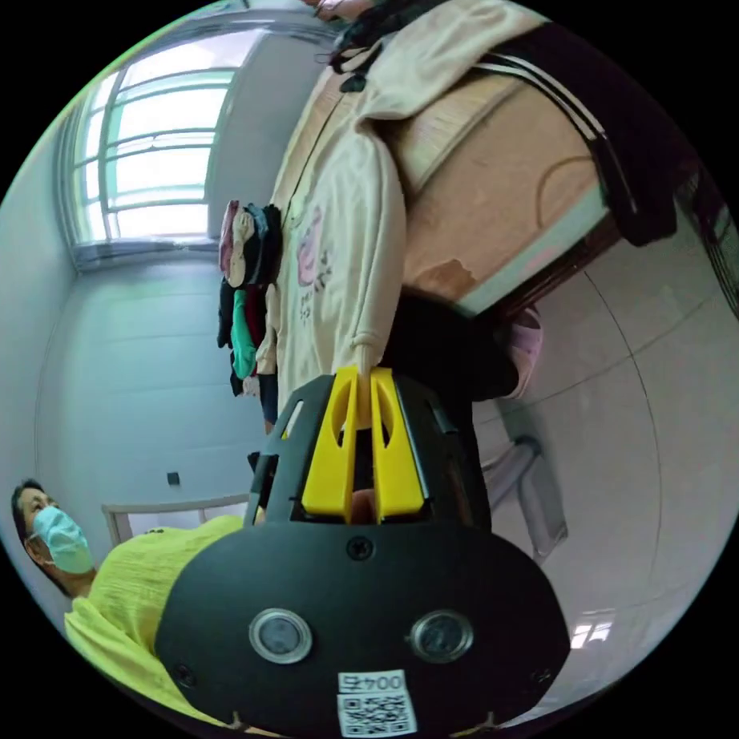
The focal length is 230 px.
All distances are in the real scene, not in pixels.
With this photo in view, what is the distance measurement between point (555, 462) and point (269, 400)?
1.12 meters

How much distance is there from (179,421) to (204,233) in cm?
216.1

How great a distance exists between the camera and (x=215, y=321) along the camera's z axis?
201.0 centimetres

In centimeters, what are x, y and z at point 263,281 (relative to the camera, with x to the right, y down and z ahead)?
(-54.8, -46.1, 104.7)

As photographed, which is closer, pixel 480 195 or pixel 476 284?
pixel 480 195

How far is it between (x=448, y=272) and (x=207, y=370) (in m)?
2.21

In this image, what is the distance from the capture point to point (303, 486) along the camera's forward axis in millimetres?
63

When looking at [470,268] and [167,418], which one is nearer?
[470,268]

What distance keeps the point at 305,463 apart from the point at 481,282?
35.3 cm

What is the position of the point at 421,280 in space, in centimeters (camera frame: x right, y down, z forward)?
(7.7, -13.1, 31.7)

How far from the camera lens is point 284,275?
2.518 ft

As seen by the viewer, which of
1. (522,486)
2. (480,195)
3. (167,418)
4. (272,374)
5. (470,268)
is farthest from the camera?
(167,418)

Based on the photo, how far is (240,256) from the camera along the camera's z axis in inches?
34.07

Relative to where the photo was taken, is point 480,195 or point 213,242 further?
point 213,242

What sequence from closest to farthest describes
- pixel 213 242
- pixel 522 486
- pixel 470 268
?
pixel 470 268 < pixel 522 486 < pixel 213 242

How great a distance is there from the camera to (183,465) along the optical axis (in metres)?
1.38

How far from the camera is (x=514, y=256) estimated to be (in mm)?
259

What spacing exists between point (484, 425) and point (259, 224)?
4.309 feet

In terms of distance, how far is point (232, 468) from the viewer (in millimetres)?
1594

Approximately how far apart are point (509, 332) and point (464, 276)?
43.1 centimetres

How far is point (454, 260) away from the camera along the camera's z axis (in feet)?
0.94

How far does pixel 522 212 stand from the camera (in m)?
0.20

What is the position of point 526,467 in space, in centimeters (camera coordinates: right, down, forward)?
(47.5, 28.6, 54.0)
